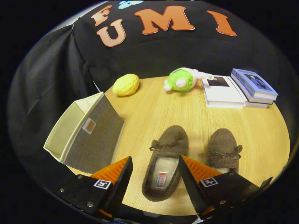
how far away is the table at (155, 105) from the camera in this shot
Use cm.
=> About 45.0 cm.
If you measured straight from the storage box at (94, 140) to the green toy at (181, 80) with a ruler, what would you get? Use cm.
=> About 38.7 cm.
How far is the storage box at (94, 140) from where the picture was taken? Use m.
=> About 0.239 m.
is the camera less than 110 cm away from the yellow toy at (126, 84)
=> Yes.
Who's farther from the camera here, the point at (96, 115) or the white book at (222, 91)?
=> The white book at (222, 91).
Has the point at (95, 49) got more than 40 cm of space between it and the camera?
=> Yes.
